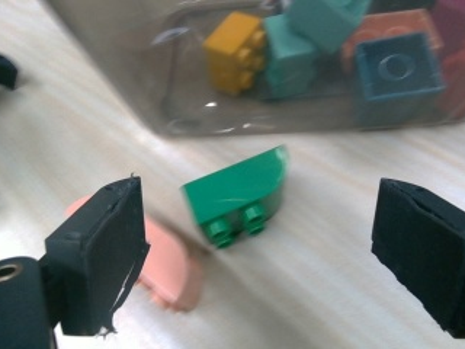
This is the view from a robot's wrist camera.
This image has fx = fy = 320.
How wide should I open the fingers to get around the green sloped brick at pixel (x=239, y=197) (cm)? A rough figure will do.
4 cm
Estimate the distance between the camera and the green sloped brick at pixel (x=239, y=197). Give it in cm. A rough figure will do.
13 cm
